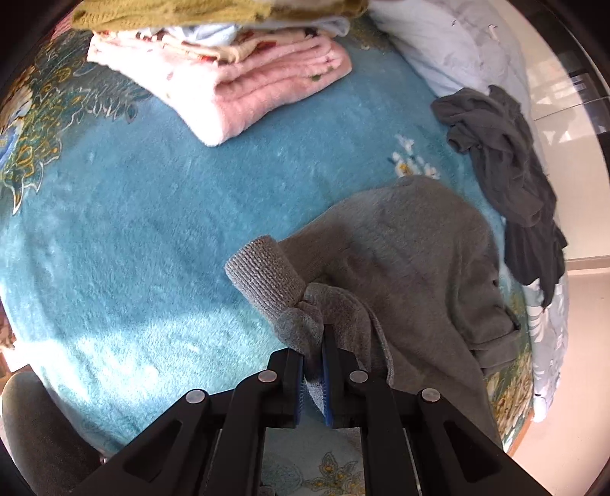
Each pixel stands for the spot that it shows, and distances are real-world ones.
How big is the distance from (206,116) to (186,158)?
42 millimetres

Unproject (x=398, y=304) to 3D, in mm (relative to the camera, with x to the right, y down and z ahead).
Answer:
(76, 31, 185)

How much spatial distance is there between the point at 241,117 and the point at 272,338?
7.33 inches

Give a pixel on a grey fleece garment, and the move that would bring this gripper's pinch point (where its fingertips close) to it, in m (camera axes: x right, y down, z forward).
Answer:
[412, 260], offset (0.091, -0.042, 0.062)

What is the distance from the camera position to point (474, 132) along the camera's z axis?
260 millimetres

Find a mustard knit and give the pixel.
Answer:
(190, 15)

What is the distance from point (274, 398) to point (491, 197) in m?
0.474

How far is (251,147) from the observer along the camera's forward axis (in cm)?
19.3

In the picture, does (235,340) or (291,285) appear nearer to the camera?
(291,285)

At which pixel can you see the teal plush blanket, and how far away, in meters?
(133, 228), 0.150 meters

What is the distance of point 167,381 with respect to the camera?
14.9 centimetres

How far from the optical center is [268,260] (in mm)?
119

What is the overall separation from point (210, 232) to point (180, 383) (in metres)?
0.127

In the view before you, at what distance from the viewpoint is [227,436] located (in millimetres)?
47

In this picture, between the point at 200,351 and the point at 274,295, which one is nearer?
the point at 274,295

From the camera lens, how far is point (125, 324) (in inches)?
5.53

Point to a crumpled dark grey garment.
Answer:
(511, 160)

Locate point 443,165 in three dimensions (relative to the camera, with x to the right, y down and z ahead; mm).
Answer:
(213, -162, 300)

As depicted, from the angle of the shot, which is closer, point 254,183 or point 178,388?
point 178,388

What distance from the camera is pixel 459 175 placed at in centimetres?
31.5

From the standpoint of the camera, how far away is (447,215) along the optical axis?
0.215 m
